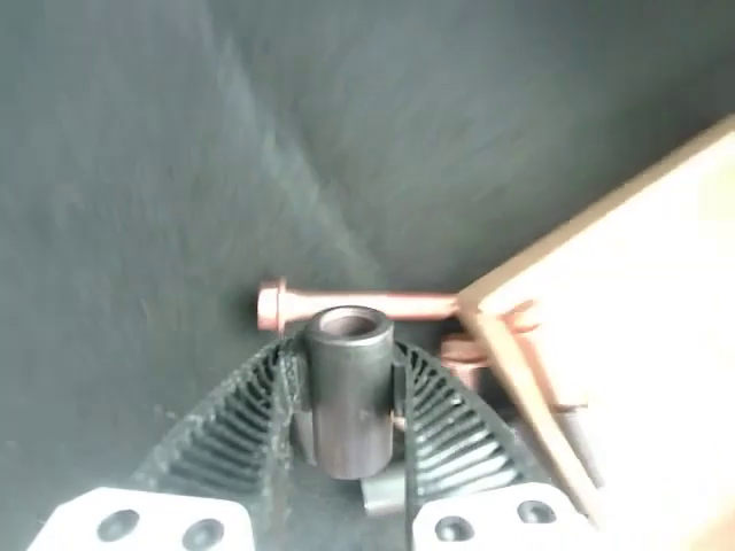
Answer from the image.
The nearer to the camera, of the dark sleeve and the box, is the dark sleeve.
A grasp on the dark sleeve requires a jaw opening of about 1.9 centimetres.
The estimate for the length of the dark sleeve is 4.3 centimetres.
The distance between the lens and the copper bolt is 21.5 centimetres.
